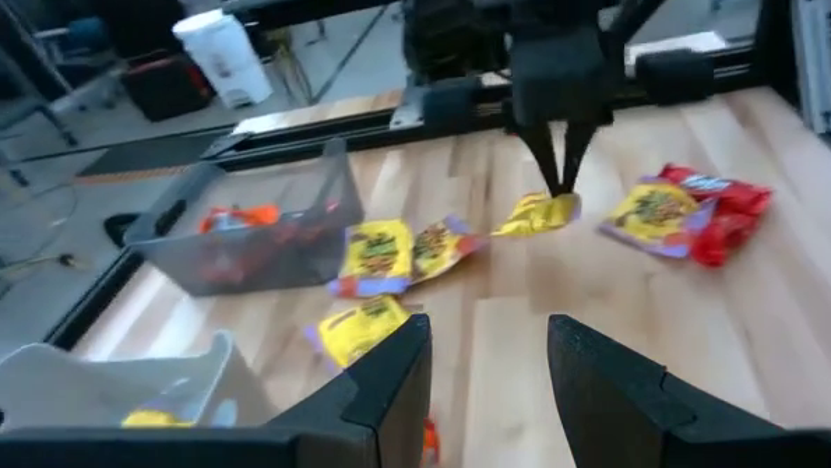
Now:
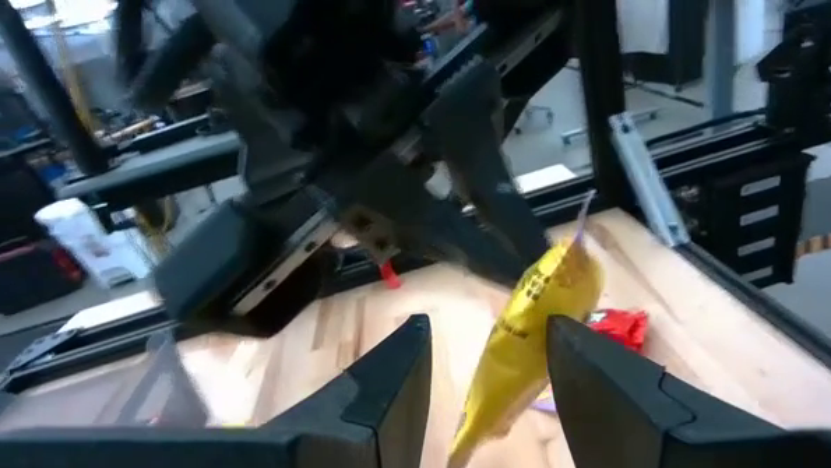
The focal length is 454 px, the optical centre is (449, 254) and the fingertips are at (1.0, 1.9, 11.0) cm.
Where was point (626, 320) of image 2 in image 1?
[750, 192]
